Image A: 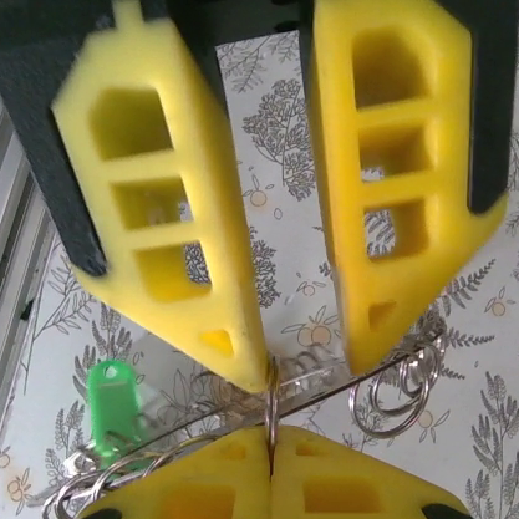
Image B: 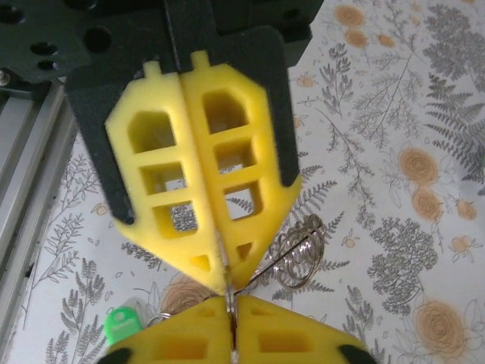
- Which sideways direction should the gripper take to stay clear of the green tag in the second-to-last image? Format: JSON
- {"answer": "right"}
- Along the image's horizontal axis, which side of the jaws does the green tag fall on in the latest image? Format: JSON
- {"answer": "left"}
